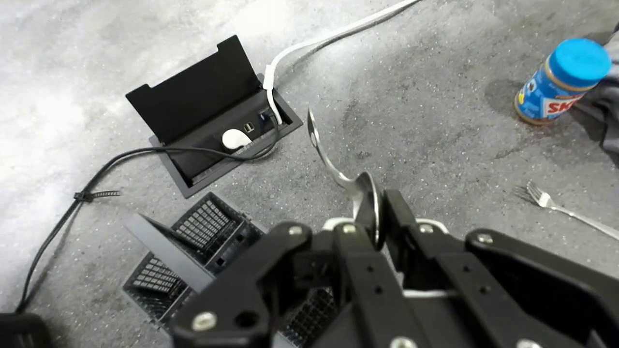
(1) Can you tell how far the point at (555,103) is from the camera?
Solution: ~54.5 centimetres.
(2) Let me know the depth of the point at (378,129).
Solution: ~61.0 centimetres.
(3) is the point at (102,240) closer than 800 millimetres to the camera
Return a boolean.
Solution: True
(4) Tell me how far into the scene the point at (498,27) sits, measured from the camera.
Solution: ~69.9 centimetres.
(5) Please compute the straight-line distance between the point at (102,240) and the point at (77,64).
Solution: ~37.6 centimetres.
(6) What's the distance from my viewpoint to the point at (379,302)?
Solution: ~8.3 centimetres.
